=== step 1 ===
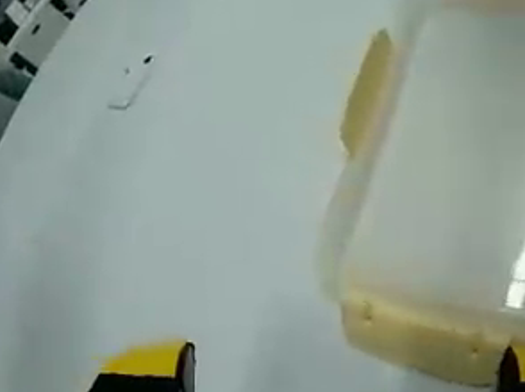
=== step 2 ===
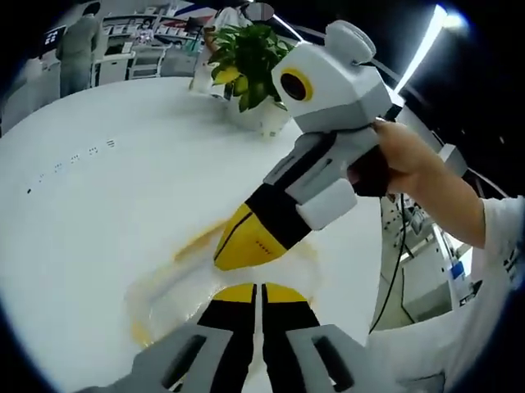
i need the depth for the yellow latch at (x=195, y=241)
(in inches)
Approximately 8.1 in.
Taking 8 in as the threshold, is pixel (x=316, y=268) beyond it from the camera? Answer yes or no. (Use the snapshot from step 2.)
yes
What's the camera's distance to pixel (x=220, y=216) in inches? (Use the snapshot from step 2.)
Roughly 9.8 in.
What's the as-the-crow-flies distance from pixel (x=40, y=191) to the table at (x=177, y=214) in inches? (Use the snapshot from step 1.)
They're about 11.2 in apart.
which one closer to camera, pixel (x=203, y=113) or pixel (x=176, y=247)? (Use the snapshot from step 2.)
Pixel (x=176, y=247) is closest.
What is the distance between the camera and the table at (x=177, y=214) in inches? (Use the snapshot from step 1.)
About 9.1 in from the camera.
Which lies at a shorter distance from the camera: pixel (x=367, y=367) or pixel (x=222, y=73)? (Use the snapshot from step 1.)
Looks like pixel (x=367, y=367).
